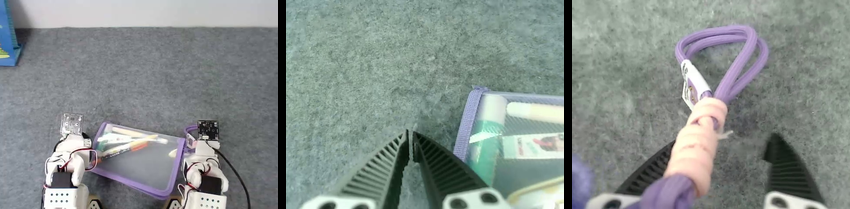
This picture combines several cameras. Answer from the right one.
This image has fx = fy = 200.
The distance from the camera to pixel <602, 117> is 5 inches.
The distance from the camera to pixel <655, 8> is 6 inches.
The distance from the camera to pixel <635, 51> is 6 inches.
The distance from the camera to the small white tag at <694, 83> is 4 inches.
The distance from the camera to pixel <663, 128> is 5 inches.
